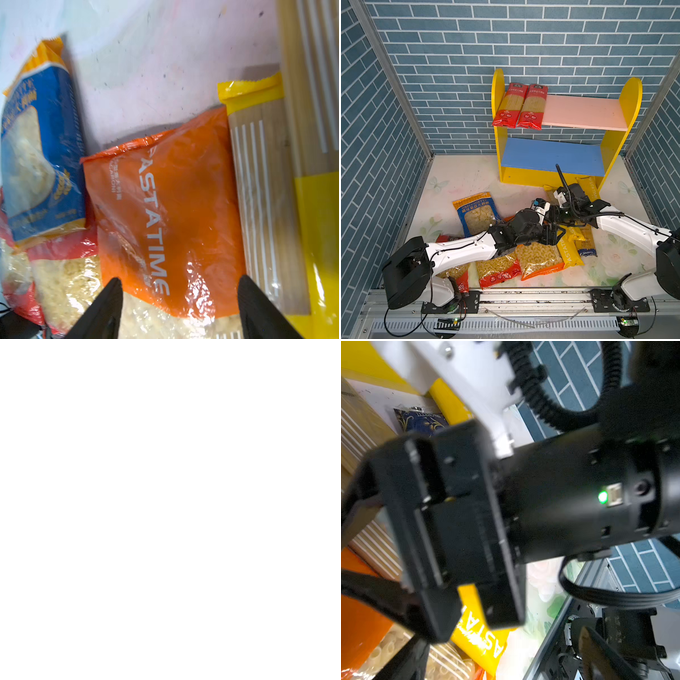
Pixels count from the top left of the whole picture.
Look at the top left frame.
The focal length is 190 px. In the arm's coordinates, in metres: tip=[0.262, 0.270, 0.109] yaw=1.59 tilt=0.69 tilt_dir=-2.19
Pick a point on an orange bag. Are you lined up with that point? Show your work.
Orange bag: pixel (180, 205)
Where the gripper would land if lowered straight down: (220, 242)
Gap right in the picture: about -0.031 m
Gap up in the picture: about 0.025 m
Picture right, in the arm's axes = (cos(yaw), sin(yaw)) = (cos(1.59), sin(1.59)) = (-0.019, 1.000)
Picture up, in the arm's axes = (-sin(yaw), cos(yaw)) = (-1.000, -0.019)
Move = gap right * picture right + gap up * picture up = -0.031 * (-0.019, 1.000) + 0.025 * (-1.000, -0.019) = (-0.024, -0.031) m
New position = tip + move = (0.262, 0.270) + (-0.024, -0.031) = (0.238, 0.239) m
Length of the move = sqrt((-0.024)^2 + (-0.031)^2) = 0.039 m
Lined up (within 0.02 m)? 0.039 >= 0.02, so no
